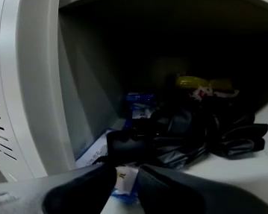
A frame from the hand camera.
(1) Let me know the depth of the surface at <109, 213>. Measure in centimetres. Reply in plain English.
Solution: Approximately 7.6 cm.
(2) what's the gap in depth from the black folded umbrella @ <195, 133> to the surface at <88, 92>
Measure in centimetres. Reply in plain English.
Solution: Around 3.2 cm deeper.
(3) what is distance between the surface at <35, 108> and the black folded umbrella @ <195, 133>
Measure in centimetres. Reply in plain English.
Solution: It's about 15.3 cm.
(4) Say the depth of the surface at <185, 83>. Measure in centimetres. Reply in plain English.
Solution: The camera is 28.7 cm from the surface at <185, 83>.
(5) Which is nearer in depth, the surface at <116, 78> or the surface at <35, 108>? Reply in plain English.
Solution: The surface at <35, 108>, I think.
